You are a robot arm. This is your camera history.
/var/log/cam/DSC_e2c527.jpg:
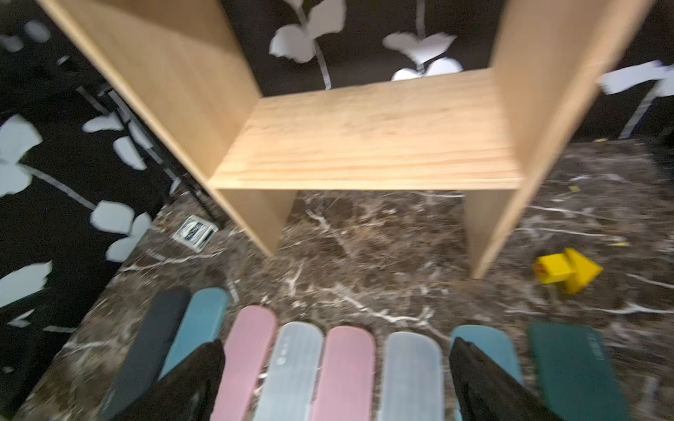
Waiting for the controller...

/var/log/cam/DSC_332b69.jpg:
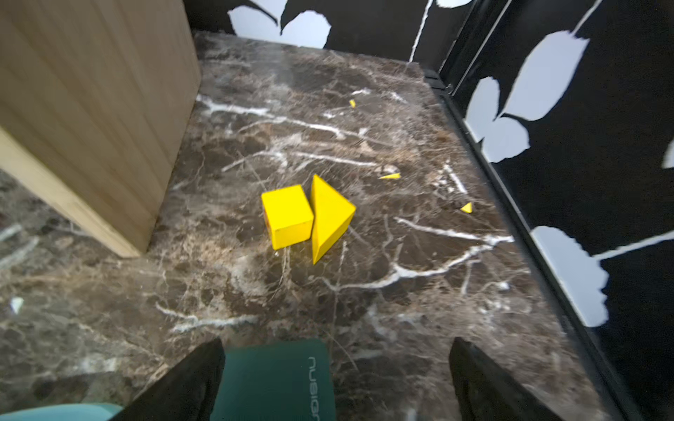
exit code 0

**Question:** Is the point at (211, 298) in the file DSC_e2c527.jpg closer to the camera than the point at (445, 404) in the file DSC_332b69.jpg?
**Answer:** No

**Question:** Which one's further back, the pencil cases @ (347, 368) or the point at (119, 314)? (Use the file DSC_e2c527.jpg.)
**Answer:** point at (119, 314)

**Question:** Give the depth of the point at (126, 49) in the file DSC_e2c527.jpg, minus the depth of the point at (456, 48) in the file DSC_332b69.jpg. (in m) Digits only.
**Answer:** -0.173

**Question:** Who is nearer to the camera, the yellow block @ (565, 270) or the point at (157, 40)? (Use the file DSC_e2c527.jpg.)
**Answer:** point at (157, 40)

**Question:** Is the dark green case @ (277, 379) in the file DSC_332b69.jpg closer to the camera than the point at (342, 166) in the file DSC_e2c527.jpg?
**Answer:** Yes

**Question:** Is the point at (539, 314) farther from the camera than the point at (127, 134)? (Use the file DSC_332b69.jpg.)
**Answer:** Yes

